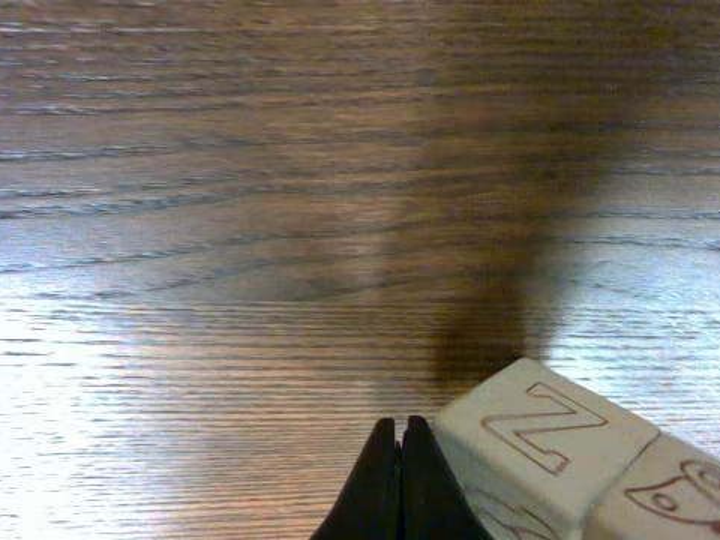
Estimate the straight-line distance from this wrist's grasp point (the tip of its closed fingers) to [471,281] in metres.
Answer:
0.035

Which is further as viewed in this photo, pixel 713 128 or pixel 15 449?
pixel 15 449

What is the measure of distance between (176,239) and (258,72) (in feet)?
0.112

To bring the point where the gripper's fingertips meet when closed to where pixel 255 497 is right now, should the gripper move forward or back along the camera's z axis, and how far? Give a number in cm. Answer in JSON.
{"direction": "forward", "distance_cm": 2.6}

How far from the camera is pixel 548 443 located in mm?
82

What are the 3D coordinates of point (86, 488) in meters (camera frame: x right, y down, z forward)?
(-0.063, 0.051, 0.119)

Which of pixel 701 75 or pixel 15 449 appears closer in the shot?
pixel 701 75

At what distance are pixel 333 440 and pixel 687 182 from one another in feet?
0.308

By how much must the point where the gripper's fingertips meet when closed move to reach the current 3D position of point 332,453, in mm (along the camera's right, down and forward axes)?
(-15, 10, 21)

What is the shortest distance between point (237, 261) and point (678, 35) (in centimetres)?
8.9

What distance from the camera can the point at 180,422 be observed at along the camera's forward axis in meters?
0.111

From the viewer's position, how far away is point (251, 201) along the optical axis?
0.299 ft

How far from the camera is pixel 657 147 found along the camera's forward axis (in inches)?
3.42

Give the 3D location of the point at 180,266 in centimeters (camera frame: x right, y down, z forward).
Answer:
(-3.4, -0.1, 9.6)

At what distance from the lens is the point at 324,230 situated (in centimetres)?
9.3

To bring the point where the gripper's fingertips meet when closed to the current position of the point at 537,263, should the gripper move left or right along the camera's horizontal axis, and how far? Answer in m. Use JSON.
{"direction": "right", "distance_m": 0.028}

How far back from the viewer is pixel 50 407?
10.9 cm

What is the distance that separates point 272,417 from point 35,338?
4.9cm

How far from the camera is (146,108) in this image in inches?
3.33

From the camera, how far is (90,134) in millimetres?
86

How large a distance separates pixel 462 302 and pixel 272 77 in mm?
56

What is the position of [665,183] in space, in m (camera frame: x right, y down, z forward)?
(0.060, -0.017, 0.090)

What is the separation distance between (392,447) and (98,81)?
0.077 meters

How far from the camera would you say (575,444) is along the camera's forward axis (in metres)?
0.082
